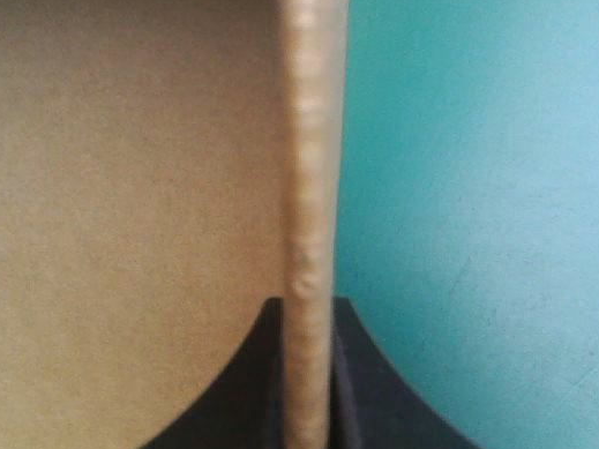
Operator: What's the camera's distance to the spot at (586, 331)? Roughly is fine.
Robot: 324 millimeters
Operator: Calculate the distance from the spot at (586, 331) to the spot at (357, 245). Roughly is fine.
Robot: 141 millimeters
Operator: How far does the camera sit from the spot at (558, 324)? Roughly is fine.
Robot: 329 millimeters
